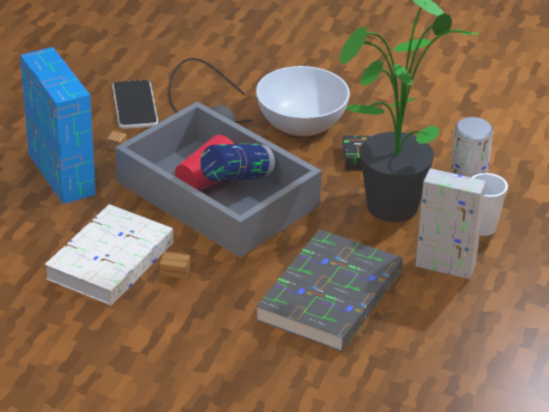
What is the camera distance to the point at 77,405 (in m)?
2.502

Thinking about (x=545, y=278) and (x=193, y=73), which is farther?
(x=193, y=73)

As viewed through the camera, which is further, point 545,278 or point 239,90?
point 239,90

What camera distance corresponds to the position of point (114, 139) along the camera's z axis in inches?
118.65

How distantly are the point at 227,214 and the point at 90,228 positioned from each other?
0.764 feet

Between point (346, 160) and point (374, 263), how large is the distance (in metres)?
0.296

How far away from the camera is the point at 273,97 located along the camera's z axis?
3.116 m

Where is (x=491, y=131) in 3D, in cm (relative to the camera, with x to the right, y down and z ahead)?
(37.4, -12.8, 288.5)

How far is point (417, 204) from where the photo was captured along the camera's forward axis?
2.869 meters

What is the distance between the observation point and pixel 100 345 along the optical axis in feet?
8.557

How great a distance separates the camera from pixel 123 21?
3374mm

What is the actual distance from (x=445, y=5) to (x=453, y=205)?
87.9 centimetres

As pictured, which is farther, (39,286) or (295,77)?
(295,77)

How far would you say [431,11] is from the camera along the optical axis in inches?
104.54

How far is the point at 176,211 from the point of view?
2.858 meters

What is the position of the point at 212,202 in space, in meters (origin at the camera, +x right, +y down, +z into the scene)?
(-0.103, -0.006, 2.782)

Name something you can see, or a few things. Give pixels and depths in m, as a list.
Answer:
- block [175,264]: 2.731 m
- box [58,124]: 2.791 m

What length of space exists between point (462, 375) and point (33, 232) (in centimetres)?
77.3
